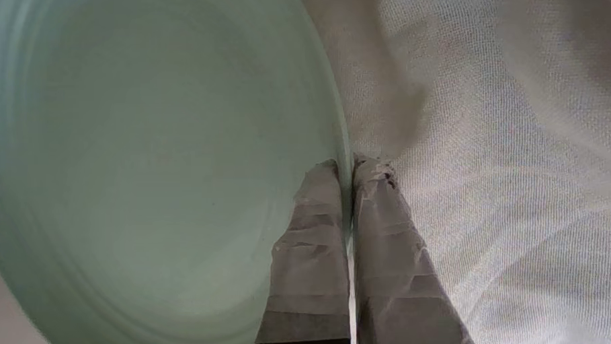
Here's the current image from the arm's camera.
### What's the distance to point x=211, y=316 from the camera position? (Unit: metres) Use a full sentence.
The estimated depth of point x=211, y=316 from the camera is 0.20 metres.

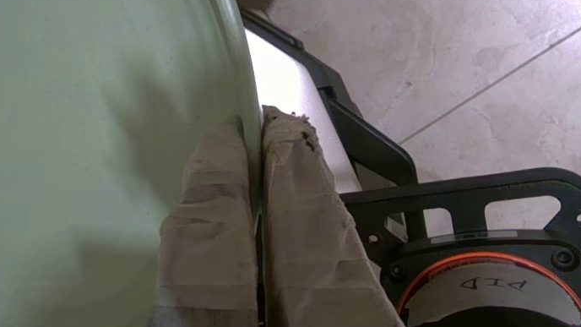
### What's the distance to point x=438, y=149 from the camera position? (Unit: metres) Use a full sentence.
The estimated depth of point x=438, y=149 from the camera is 0.76 metres.

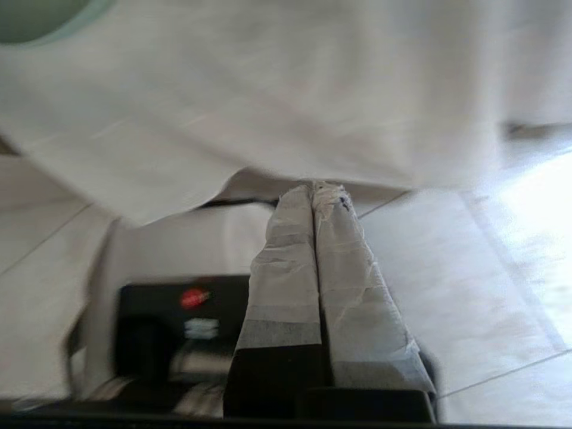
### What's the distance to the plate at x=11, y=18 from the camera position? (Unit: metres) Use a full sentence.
The estimated depth of the plate at x=11, y=18 from the camera is 0.26 metres.

